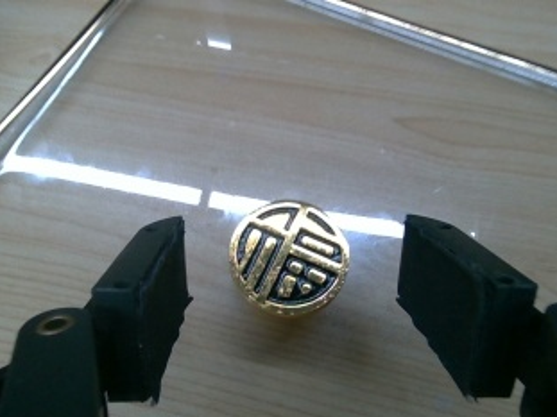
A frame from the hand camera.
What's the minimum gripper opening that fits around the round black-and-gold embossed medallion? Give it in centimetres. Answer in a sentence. I'd put it at 3 centimetres.
